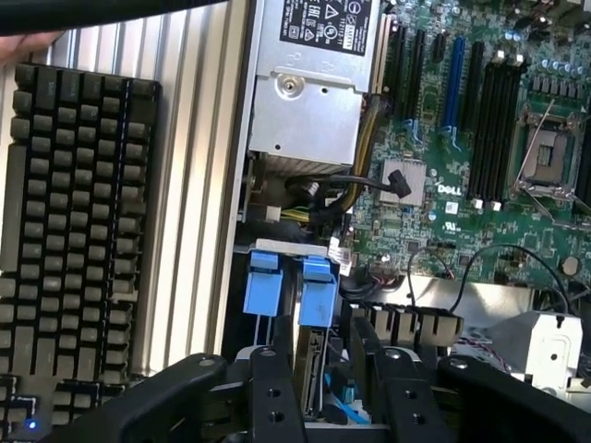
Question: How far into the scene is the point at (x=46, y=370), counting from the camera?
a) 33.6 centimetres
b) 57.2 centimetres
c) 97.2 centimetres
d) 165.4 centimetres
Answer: a

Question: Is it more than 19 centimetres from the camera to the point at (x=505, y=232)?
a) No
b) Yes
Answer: b

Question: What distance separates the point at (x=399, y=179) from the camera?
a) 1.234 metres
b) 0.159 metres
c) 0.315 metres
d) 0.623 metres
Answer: c

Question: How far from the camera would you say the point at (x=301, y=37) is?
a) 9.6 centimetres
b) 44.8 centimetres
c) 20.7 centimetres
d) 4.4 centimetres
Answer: c

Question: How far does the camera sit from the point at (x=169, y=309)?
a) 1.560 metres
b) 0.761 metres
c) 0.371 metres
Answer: c

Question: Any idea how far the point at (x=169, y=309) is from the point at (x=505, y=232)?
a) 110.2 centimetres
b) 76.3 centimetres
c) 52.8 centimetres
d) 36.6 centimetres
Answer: d

